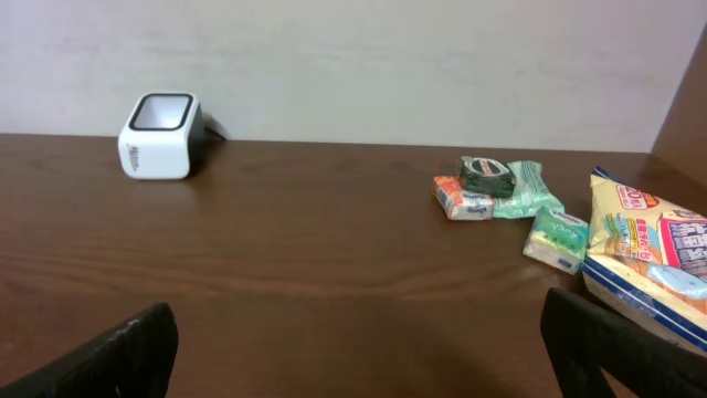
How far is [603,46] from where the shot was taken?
1.799 feet

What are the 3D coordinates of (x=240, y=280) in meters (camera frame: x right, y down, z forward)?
(-0.103, 0.077, 0.334)

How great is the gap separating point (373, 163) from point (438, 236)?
0.631ft

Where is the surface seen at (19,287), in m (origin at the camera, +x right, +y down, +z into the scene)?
(-0.293, 0.080, 0.314)

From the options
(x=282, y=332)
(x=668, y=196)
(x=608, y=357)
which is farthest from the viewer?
(x=668, y=196)

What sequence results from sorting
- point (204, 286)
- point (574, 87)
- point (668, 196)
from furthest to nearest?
point (574, 87), point (668, 196), point (204, 286)

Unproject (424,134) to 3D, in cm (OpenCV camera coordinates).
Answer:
(12.8, -10.8, 61.7)

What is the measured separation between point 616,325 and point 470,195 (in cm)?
36.9

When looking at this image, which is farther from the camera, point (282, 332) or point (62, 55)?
point (62, 55)

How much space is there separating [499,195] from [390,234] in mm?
144

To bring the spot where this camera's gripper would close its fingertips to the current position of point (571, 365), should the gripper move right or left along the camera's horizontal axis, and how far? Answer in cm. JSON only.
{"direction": "right", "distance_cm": 5.2}

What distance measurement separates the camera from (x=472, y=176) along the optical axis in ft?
1.416

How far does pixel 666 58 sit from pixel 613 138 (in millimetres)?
138

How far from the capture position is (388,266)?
358mm

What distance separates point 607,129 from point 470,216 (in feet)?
1.260

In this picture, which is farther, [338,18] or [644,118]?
[644,118]

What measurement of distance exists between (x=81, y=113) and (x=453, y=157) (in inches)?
24.50

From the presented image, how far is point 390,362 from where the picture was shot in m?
0.269

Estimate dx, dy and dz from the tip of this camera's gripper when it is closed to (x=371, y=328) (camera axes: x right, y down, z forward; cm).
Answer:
(1.8, 7.3, 19.9)

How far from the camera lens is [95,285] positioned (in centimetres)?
32.0

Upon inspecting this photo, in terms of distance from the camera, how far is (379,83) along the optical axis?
22.50 inches

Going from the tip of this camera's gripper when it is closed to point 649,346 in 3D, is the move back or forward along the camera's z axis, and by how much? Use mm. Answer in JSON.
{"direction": "back", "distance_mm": 31}

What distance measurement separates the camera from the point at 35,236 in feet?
1.234

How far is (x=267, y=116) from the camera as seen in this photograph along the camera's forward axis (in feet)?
1.959

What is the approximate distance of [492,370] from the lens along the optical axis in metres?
0.265

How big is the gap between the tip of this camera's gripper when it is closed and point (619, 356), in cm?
5.8
